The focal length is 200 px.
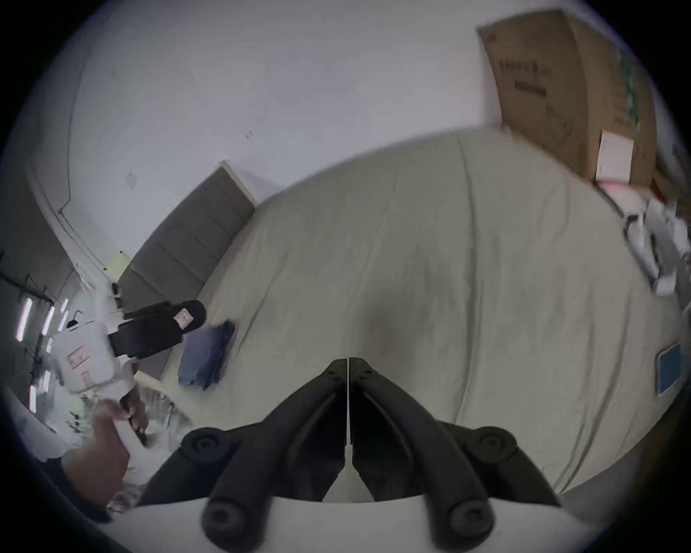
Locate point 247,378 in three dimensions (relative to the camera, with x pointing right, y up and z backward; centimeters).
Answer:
(-20.7, -21.6, -36.8)

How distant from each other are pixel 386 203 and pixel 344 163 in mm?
554

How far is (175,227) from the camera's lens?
713 mm

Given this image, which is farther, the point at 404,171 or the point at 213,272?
the point at 213,272

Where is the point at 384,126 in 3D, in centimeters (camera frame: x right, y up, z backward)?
(18.5, 71.4, -78.8)

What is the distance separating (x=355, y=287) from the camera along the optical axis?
1.307 feet

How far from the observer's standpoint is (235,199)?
106.1 cm

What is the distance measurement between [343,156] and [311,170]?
201mm

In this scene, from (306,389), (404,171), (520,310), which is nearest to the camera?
(306,389)

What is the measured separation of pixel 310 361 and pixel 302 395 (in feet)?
0.937

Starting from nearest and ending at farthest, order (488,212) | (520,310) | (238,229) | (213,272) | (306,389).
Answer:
(306,389)
(520,310)
(488,212)
(213,272)
(238,229)

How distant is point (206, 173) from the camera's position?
3.471ft

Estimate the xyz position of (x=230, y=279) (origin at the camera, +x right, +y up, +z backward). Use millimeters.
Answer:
(-435, -11, -697)

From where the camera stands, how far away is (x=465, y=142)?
58.7 cm

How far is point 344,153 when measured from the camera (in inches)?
36.70

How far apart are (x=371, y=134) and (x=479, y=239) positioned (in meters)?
0.809

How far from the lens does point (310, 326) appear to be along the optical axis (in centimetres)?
38.7

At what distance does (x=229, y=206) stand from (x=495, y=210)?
4.010ft

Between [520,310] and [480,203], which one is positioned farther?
[480,203]

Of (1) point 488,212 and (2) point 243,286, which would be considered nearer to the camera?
(1) point 488,212

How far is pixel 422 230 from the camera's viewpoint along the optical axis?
1.339 feet

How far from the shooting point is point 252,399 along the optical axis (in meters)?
0.330

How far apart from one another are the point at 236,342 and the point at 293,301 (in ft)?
0.636
